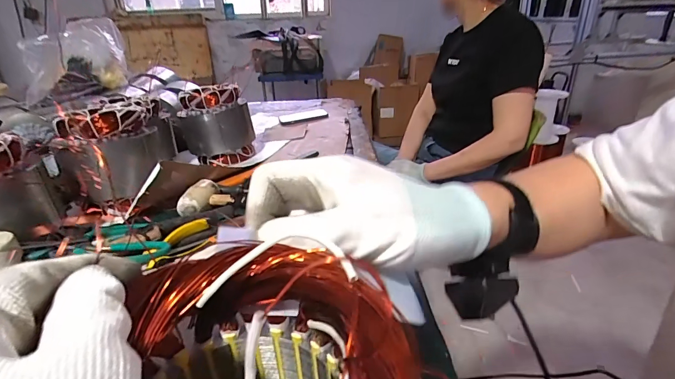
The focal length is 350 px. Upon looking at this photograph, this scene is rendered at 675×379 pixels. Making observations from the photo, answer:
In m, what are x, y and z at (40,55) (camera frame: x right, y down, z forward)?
(-0.778, -0.352, 0.923)

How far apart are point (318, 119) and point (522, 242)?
35.39 inches

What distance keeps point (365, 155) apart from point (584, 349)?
1013mm

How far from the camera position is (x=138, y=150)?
1.918ft

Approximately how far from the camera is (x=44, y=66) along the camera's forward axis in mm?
903

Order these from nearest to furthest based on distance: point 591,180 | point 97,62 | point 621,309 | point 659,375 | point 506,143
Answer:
1. point 659,375
2. point 591,180
3. point 506,143
4. point 97,62
5. point 621,309

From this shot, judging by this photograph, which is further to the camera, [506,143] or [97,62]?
[97,62]

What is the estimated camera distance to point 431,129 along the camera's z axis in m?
1.117

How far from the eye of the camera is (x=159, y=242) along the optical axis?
1.448 feet

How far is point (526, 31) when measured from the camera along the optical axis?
995mm

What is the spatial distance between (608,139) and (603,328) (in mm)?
1174

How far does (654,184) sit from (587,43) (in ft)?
8.712

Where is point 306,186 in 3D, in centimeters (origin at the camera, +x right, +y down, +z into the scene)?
(-1.7, -0.1, 18.9)

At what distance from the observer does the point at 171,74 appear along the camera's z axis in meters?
1.255

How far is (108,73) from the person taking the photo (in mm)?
1050

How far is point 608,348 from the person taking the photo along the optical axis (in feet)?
3.705

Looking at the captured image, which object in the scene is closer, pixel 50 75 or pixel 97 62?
pixel 50 75

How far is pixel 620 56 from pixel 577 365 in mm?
1869

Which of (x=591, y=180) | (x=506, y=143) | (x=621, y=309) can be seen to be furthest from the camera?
(x=621, y=309)

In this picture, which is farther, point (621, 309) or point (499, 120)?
point (621, 309)

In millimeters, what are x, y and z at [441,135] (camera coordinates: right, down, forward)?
(330, -171, 1112)

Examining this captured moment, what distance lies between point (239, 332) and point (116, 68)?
1171mm

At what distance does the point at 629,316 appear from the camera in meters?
1.132
